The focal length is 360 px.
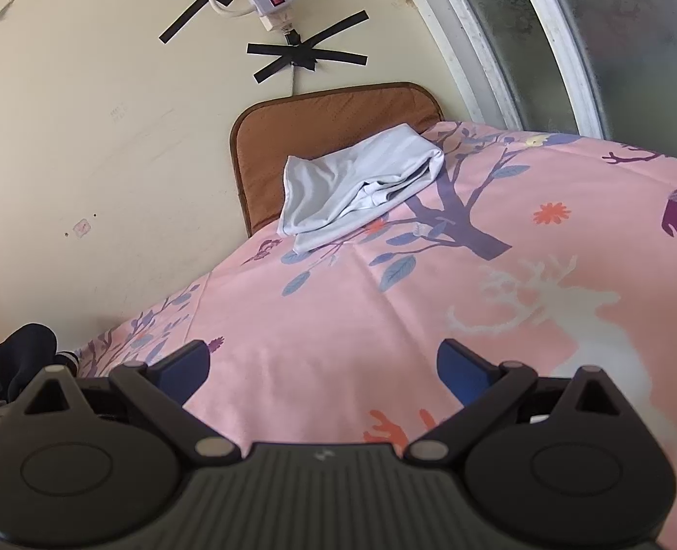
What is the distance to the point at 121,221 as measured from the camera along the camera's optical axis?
544 millimetres

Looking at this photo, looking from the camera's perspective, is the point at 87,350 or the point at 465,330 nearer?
the point at 465,330

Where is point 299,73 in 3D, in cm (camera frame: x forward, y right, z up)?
(52.6, -6.0, 32.9)

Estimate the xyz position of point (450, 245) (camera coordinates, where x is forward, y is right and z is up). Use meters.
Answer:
(0.291, 0.093, 0.024)

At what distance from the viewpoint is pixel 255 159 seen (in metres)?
0.553

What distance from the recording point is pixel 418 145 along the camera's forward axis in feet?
1.306

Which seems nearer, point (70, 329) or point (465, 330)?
point (465, 330)

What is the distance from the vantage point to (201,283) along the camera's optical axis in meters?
0.573

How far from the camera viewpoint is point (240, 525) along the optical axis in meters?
0.040

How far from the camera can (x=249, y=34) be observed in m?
0.481

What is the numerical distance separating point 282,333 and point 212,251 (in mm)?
350

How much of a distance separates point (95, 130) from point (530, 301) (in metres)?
0.646

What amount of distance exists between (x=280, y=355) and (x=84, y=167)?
0.503m

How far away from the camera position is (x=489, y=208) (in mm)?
302

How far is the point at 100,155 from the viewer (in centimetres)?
49.2

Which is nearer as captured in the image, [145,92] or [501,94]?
[145,92]

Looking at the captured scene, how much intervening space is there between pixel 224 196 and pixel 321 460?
575mm

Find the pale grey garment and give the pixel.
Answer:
(355, 184)
